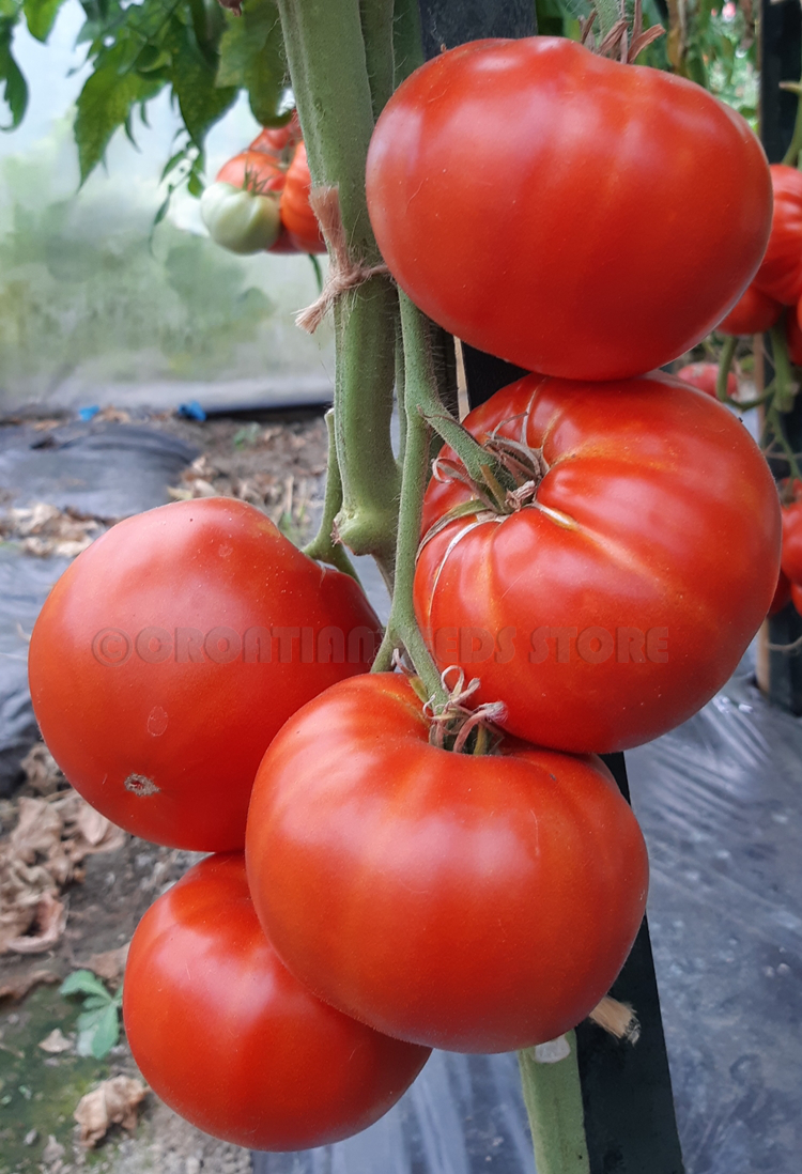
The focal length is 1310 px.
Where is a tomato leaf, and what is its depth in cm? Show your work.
Pixel: (107, 105)
Opposite edges: (81, 182), (129, 43)
Size in pixels = √((129 - 81)² + (182 - 43)²) = 147 px
Physical size ≈ 6.4 cm
Distance from the camera = focal length · physical size / size in pixels = 1310 · 6.4 / 147 = 57.0 cm
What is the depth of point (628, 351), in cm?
30.8
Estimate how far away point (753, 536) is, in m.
0.309
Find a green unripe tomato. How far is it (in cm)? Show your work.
Pixel: (240, 217)
Opposite edges: (201, 199), (277, 236)
Size in pixels = √((277 - 201)² + (236 - 199)²) = 85 px
Physical size ≈ 5.3 cm
Distance from the camera = focal length · physical size / size in pixels = 1310 · 5.3 / 85 = 81.7 cm
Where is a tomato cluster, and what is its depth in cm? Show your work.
Pixel: (507, 597)
Opposite edges: (236, 1139), (663, 79)
Size in pixels = √((663 - 236)² + (1139 - 79)²) = 1143 px
Physical size ≈ 27.5 cm
Distance from the camera = focal length · physical size / size in pixels = 1310 · 27.5 / 1143 = 31.5 cm
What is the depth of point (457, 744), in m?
0.321
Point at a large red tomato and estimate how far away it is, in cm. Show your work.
Pixel: (567, 205)
Opposite edges: (370, 153), (761, 255)
Size in pixels = √((761 - 370)² + (255 - 153)²) = 404 px
Physical size ≈ 9.3 cm
Distance from the camera = focal length · physical size / size in pixels = 1310 · 9.3 / 404 = 30.2 cm
